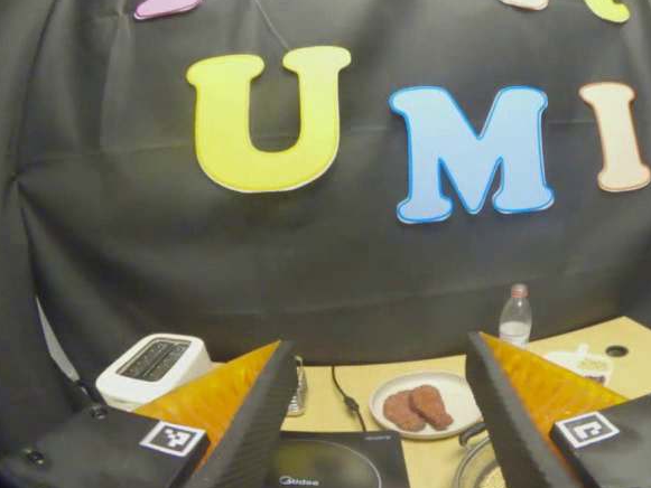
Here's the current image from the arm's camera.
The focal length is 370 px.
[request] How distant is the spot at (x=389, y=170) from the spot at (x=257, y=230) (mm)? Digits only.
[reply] 298
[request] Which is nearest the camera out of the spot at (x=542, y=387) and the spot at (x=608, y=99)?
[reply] spot at (x=542, y=387)
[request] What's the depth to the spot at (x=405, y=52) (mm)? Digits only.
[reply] 644
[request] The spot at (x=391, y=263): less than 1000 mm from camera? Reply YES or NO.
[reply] YES
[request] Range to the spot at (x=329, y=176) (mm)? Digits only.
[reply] 689
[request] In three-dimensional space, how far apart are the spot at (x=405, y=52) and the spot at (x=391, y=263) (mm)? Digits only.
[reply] 516
